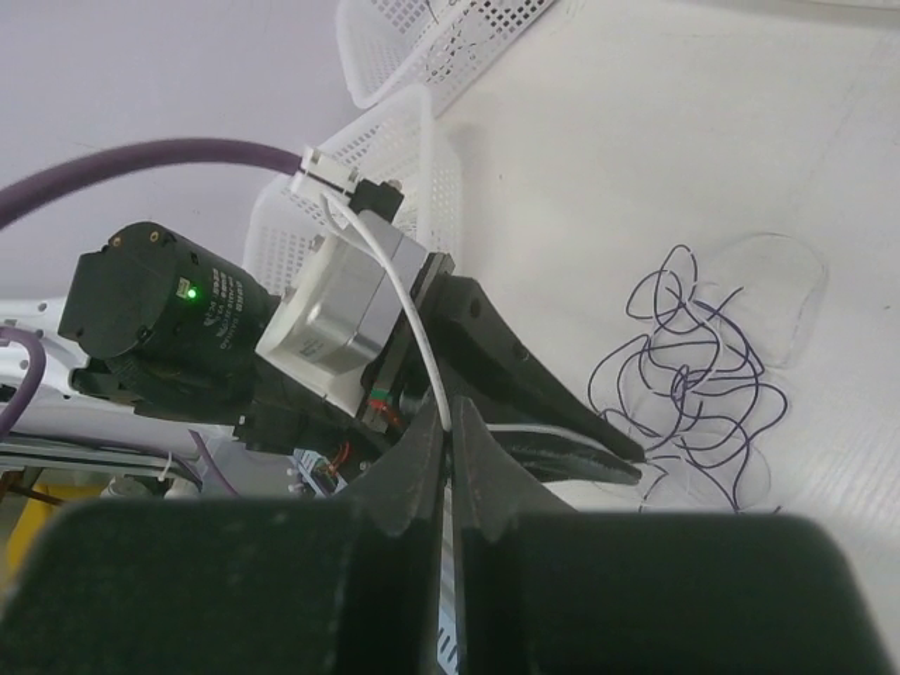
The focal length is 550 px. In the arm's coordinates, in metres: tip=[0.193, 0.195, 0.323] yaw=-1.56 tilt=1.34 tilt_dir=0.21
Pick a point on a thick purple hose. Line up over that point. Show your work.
Thick purple hose: pixel (30, 341)
Where the gripper would land: (748, 502)
Error right in the image: about -0.262 m
Error up in the image: about 0.074 m
Image right, in the arm's axes = (cos(yaw), sin(yaw)) = (cos(-1.56), sin(-1.56)) = (0.011, -1.000)
Image up, in the arm's axes = (-sin(yaw), cos(yaw)) = (1.000, 0.011)
Move = error right * image right + error up * image up = -0.262 * (0.011, -1.000) + 0.074 * (1.000, 0.011) = (0.071, 0.263) m
Target = tip + move = (0.193, 0.195) + (0.071, 0.263) = (0.264, 0.458) m
Length of the move = sqrt(0.071^2 + 0.263^2) = 0.272 m
Lined up before the move (within 0.02 m)? 0.272 >= 0.02, so no
